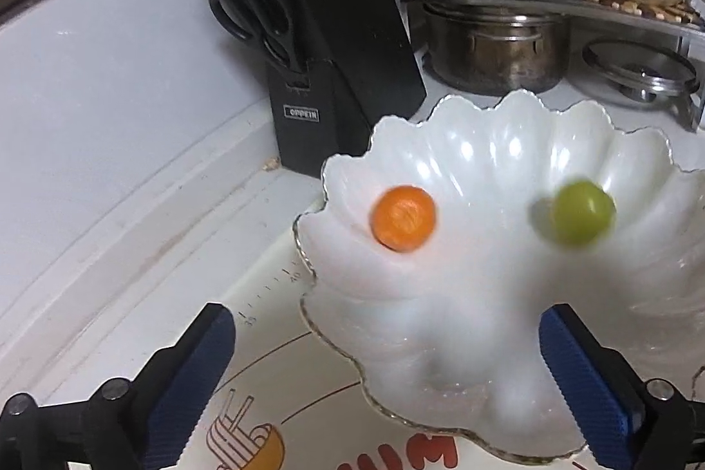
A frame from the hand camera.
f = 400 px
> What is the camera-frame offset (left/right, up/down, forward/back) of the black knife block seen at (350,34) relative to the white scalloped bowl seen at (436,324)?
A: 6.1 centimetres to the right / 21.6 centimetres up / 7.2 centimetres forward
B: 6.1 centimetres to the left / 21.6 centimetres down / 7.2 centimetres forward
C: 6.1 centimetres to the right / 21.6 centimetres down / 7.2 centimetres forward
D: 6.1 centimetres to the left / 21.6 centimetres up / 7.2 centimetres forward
D: 6.1 centimetres to the left / 21.6 centimetres up / 7.2 centimetres forward
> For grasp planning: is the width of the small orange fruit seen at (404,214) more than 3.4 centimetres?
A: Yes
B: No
A: Yes
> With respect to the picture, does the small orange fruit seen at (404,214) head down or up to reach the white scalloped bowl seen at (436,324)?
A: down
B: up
A: down
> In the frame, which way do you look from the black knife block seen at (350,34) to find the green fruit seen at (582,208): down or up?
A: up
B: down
B: down
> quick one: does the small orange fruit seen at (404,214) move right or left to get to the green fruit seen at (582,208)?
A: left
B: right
B: right
